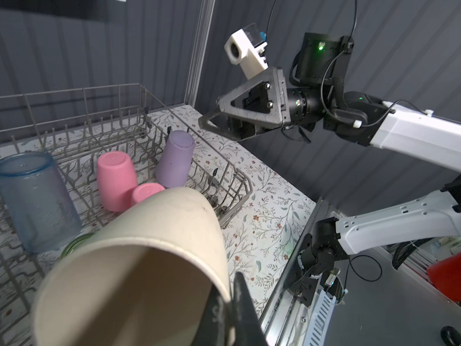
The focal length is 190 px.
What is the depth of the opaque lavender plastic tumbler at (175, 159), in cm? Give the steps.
Actual size: about 7.1 cm
Endpoints: (162, 154), (190, 165)
Size in the image = sqrt((190 - 162)^2 + (165 - 154)^2) = 30 px
Distance = focal length * actual size / size in the image = 190 * 7.1 / 30 = 45.0 cm
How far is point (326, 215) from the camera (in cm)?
70.3
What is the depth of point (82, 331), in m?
0.089
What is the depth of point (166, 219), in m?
0.084
